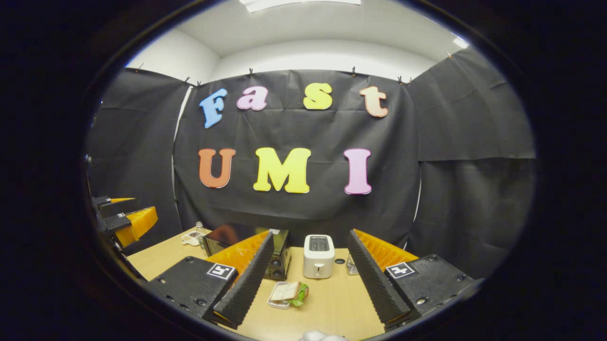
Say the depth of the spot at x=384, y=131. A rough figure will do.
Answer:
I'd estimate 85cm.
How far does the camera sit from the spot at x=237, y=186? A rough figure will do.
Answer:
Approximately 92cm.
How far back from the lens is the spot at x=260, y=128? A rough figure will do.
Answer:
About 93cm.
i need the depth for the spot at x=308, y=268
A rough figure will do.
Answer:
The spot at x=308, y=268 sits about 50cm away.
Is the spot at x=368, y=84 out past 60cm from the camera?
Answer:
yes
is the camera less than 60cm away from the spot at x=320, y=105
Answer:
no
